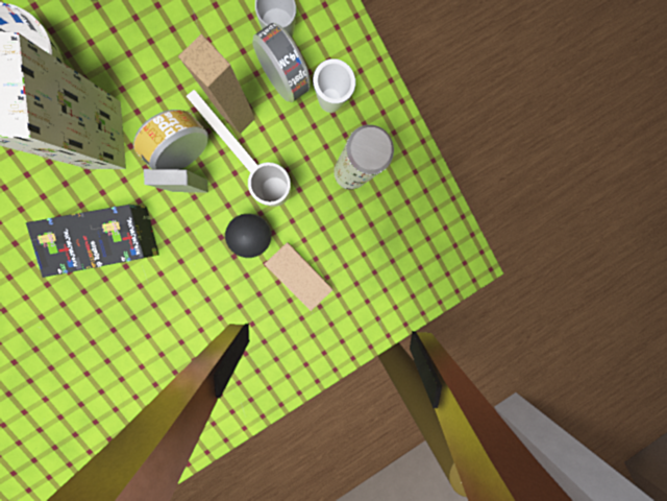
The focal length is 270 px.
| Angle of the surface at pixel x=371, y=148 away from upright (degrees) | 90 deg |
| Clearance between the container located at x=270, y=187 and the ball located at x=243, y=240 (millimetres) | 19 mm |
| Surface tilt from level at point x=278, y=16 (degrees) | 0 deg |
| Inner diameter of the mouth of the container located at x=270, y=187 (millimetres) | 46 mm |
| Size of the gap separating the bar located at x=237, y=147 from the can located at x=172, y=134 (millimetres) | 16 mm |
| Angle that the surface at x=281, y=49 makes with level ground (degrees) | 8 deg |
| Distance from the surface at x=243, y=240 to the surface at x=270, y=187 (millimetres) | 103 mm |
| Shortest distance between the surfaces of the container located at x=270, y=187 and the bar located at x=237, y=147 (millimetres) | 14 mm |
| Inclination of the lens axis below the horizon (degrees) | 82 deg |
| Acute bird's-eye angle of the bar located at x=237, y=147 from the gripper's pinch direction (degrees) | 48 deg |
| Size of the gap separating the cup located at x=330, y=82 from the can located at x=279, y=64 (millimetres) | 6 mm |
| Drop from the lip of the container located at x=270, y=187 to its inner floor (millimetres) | 71 mm |
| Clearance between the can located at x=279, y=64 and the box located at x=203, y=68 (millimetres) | 50 mm |
